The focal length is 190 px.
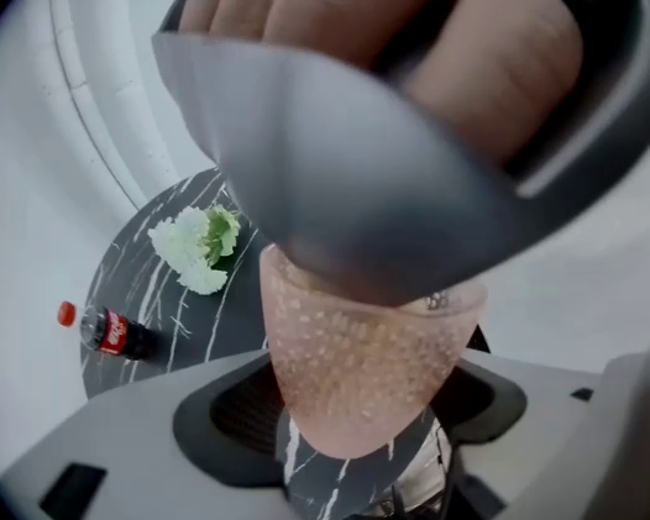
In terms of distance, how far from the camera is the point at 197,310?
282mm

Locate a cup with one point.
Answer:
(360,351)

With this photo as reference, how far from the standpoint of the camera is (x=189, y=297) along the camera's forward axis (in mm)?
294

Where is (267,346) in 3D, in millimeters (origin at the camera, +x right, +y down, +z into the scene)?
(-86, 125, 257)

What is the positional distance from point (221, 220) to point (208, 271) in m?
0.083

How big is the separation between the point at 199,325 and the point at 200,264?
0.320 ft

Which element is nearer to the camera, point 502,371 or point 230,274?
point 502,371

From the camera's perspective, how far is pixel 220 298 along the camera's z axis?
29.4cm

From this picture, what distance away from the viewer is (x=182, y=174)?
56.2cm

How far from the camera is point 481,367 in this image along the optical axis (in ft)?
0.193

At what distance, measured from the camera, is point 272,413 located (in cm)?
8.9

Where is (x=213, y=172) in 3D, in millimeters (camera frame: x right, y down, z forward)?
(-333, -253, 486)

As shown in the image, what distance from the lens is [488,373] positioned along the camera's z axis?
53 millimetres

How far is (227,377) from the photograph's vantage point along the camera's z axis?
0.227ft

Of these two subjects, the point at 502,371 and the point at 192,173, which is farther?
the point at 192,173

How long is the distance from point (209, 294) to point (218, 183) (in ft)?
1.048

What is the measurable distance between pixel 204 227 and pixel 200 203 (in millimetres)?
246
